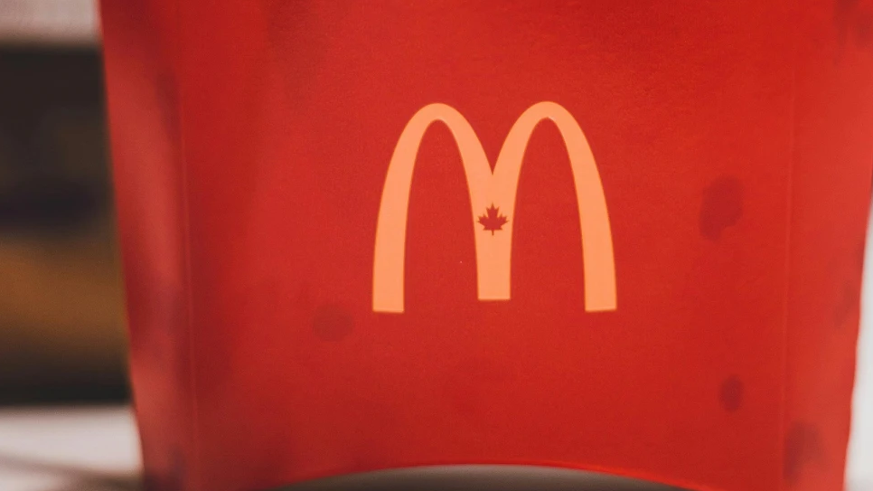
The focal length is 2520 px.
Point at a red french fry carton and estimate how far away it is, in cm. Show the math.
Pixel: (502, 171)
Edge pixels: (119, 190), (871, 152)
Apparent size = √((871 - 119)² + (190 - 152)²) = 753 px
Real size ≈ 9.6 cm
Depth = focal length × real size / apparent size = 2520 × 9.6 / 753 = 32.1 cm
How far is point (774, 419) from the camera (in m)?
0.33
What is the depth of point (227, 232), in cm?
32.4
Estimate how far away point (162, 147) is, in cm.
32.8
